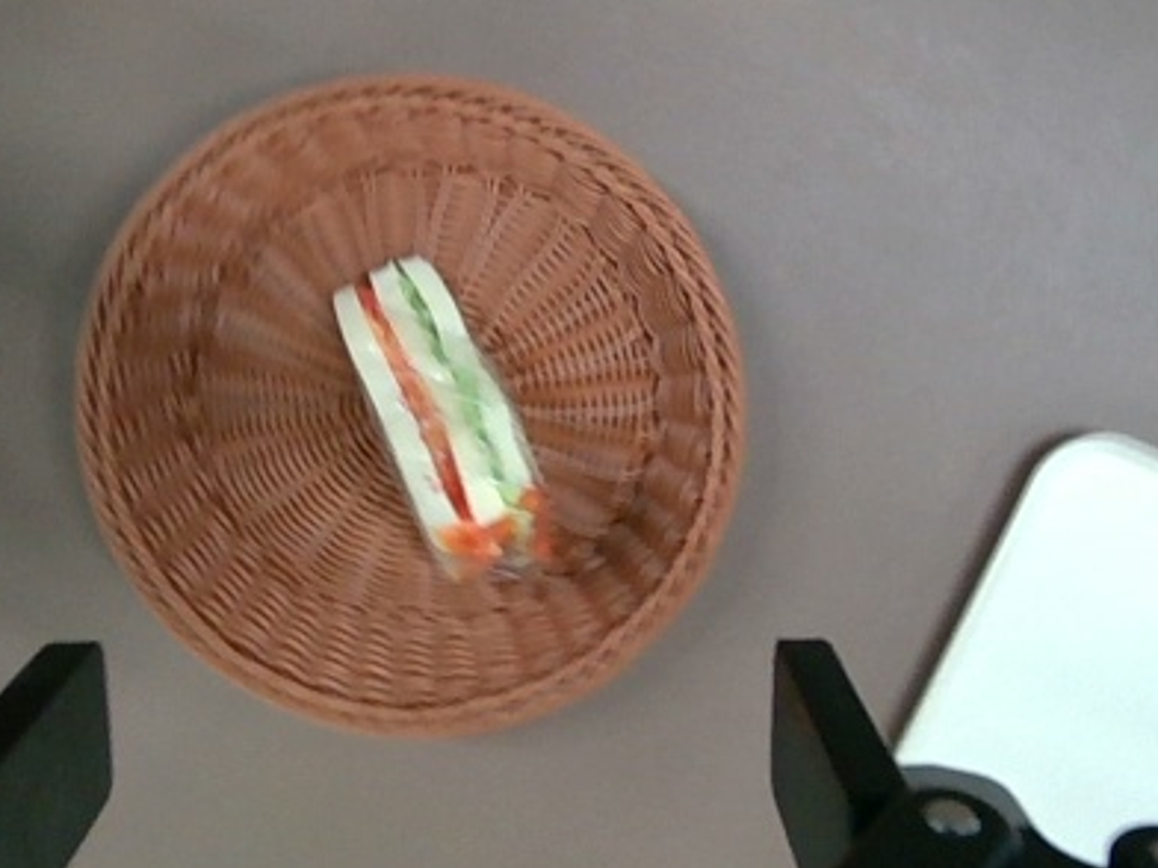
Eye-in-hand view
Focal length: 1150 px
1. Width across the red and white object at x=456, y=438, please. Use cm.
5.0
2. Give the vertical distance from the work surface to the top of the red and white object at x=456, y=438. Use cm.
13.1
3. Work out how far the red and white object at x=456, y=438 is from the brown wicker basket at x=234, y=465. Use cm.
15.3
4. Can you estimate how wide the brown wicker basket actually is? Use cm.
29.1
